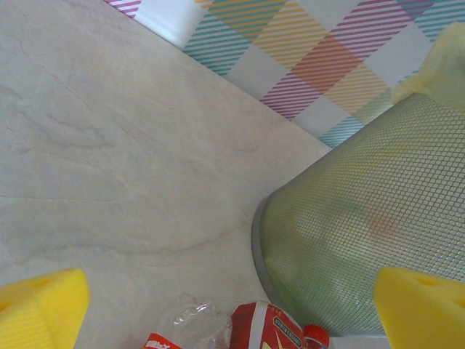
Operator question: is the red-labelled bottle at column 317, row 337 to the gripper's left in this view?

No.

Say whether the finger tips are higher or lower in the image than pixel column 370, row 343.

Higher.

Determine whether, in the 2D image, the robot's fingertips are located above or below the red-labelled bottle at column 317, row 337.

Above.

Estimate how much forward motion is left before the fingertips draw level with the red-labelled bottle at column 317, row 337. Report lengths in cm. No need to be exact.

14 cm.

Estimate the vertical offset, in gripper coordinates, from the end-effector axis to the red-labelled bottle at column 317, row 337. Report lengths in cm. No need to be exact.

23 cm down.

